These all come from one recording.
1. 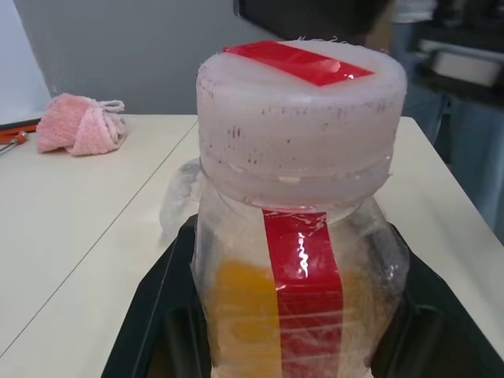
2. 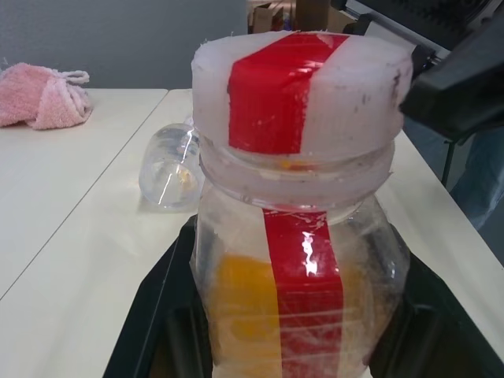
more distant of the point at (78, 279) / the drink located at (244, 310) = point at (78, 279)
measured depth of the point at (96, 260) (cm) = 26
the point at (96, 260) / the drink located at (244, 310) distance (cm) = 24
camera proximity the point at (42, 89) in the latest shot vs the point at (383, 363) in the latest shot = point at (383, 363) in the latest shot
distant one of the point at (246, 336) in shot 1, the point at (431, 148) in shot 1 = point at (431, 148) in shot 1
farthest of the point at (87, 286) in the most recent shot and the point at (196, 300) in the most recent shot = point at (87, 286) in the most recent shot
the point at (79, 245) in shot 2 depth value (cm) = 27
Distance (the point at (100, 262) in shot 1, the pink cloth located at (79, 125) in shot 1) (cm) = 28
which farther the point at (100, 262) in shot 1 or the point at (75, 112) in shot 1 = point at (75, 112) in shot 1
